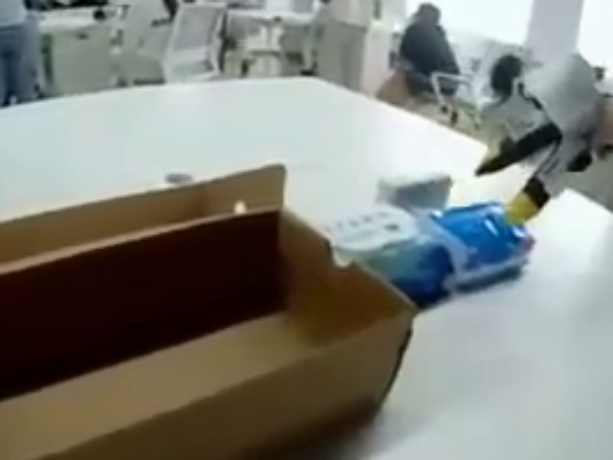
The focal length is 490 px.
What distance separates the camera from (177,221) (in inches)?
20.13

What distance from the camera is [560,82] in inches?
17.24

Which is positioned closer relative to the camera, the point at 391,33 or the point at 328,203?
the point at 328,203

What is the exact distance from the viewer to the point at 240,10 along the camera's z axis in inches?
152.81

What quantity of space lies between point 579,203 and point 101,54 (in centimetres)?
297.2

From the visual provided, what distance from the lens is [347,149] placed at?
0.85m

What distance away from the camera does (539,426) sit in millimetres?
343

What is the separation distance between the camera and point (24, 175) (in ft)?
2.05

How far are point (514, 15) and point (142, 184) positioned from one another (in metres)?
5.41

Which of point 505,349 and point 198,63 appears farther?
point 198,63

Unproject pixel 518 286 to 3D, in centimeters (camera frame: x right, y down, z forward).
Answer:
(24.4, 5.8, 52.5)

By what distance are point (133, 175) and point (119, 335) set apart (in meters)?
0.36

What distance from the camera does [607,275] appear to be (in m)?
0.59

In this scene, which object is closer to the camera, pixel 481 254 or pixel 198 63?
pixel 481 254

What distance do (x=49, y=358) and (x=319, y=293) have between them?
0.692 feet

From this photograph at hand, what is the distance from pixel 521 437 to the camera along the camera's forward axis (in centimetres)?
33.0

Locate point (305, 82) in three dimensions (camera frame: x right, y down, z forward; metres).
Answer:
(0.003, -0.415, 1.343)

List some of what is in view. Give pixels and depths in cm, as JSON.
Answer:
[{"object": "open brown cardboard shoe box", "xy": [147, 354], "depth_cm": 35.4}]
